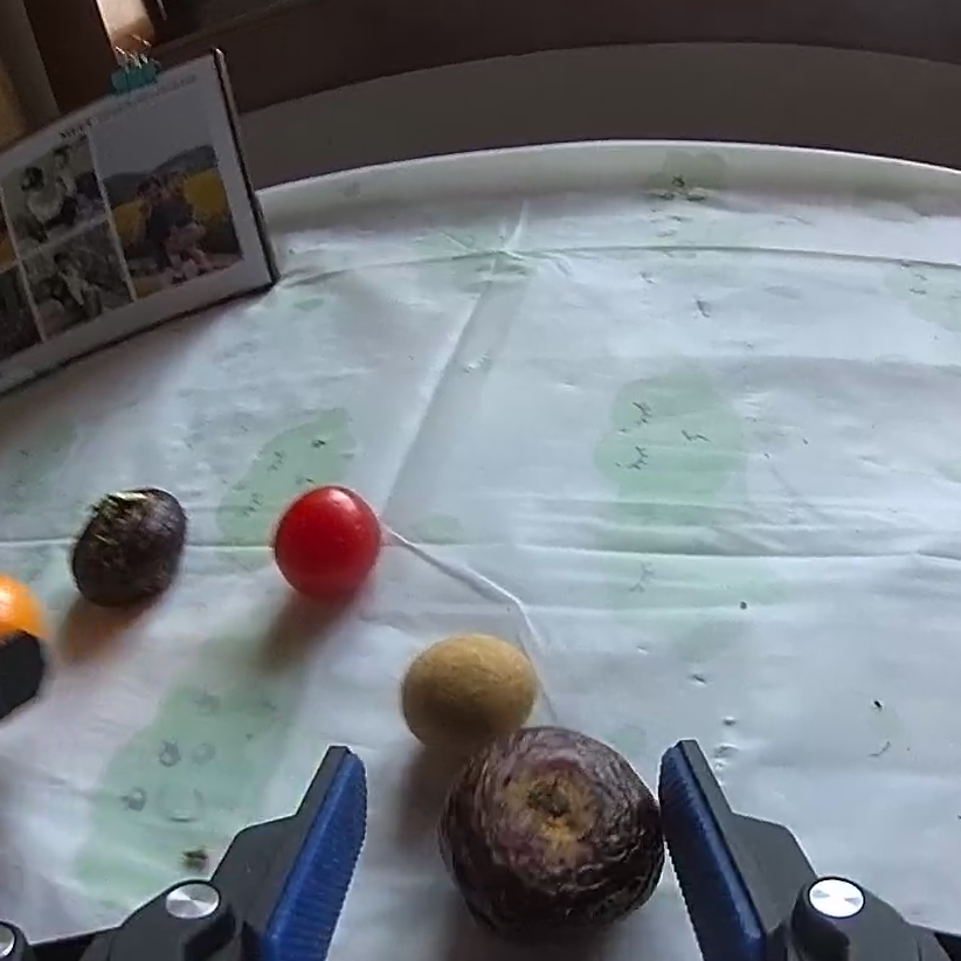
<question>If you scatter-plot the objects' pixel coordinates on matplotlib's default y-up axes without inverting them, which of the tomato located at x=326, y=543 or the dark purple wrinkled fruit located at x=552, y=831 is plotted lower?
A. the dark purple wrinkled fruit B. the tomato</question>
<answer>B</answer>
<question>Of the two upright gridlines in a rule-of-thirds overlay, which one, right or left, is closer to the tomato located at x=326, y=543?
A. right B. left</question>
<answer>B</answer>
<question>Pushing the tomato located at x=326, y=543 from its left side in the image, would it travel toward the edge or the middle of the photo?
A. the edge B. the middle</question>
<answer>B</answer>
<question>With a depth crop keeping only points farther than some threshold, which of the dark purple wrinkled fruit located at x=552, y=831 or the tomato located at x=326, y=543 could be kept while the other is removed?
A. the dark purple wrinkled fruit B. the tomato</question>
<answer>B</answer>
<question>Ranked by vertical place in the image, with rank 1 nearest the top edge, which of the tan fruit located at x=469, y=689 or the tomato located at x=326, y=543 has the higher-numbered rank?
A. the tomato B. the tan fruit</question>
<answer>B</answer>
